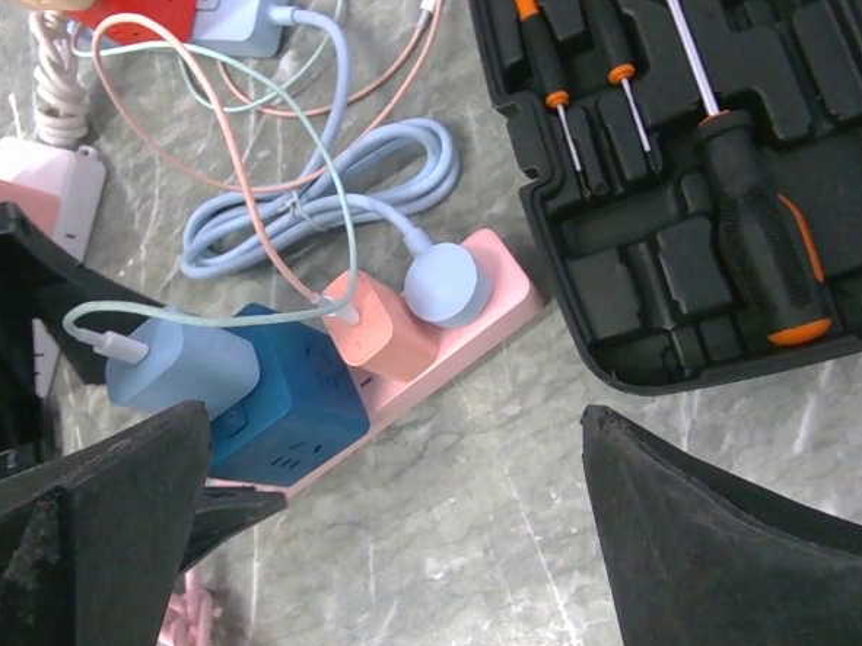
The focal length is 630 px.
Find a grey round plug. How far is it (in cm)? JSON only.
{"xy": [445, 279], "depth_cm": 27.9}
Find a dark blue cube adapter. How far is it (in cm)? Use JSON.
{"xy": [295, 423], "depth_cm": 26.5}
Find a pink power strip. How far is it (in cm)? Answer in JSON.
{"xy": [390, 395], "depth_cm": 30.4}
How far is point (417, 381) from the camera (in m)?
0.299
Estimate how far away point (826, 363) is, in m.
0.264
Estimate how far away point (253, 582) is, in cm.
36.8
